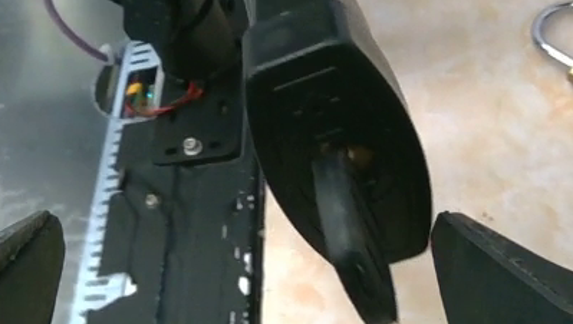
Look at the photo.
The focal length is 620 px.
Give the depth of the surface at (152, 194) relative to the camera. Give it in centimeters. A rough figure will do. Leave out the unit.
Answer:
45
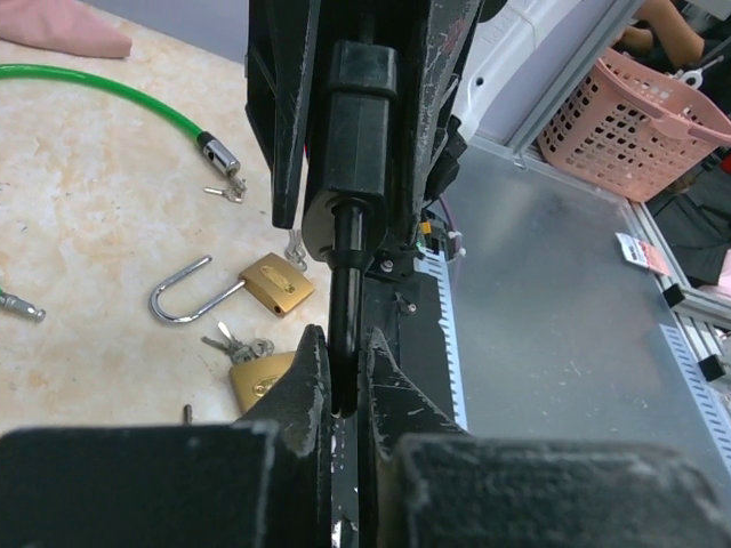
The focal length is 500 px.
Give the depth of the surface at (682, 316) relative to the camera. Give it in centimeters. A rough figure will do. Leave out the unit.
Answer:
73
